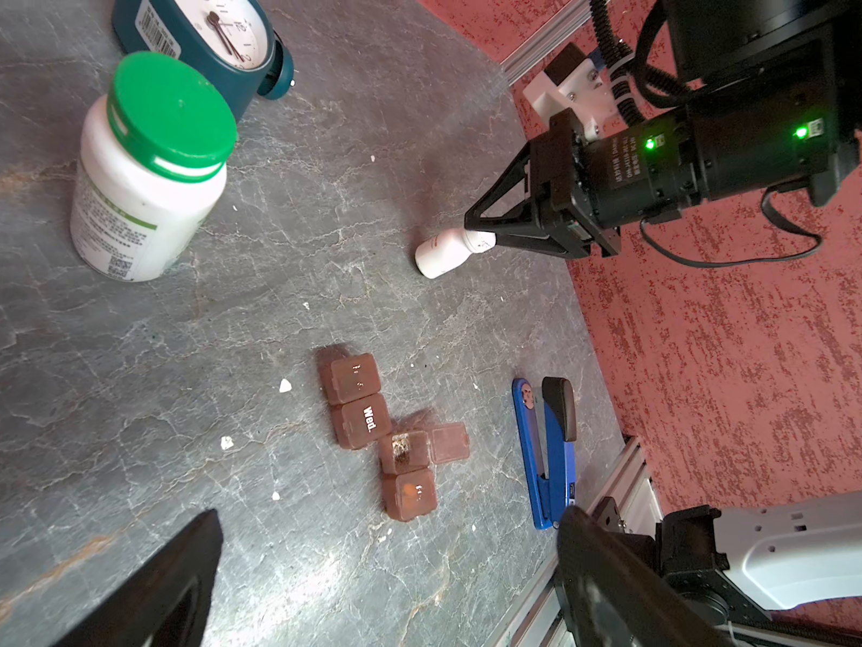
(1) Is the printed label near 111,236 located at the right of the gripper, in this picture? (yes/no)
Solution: No
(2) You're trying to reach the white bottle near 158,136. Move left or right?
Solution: Left
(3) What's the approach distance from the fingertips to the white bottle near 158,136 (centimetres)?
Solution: ~7.7 centimetres
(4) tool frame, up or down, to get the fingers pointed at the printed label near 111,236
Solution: Up
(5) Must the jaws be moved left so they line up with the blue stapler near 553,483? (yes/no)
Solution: No
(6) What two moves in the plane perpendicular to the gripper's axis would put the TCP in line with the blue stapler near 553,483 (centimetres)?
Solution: Right: 17.9 centimetres, down: 23.3 centimetres
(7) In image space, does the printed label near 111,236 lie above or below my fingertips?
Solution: Above
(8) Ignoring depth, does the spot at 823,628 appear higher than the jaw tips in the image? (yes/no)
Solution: No
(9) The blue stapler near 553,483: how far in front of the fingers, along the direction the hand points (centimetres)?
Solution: ~21.2 centimetres
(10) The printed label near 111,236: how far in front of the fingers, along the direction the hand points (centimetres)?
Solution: ~10.0 centimetres
